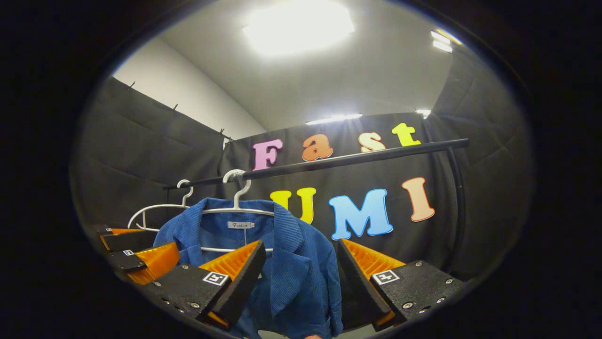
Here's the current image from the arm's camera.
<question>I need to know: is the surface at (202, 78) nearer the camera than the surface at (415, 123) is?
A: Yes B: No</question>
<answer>B</answer>
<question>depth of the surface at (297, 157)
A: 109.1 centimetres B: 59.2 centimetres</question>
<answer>A</answer>
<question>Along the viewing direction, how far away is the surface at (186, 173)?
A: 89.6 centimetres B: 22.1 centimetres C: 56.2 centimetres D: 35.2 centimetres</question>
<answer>A</answer>
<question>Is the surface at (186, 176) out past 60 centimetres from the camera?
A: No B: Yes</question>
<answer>B</answer>
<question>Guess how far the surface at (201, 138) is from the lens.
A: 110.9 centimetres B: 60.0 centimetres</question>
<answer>A</answer>
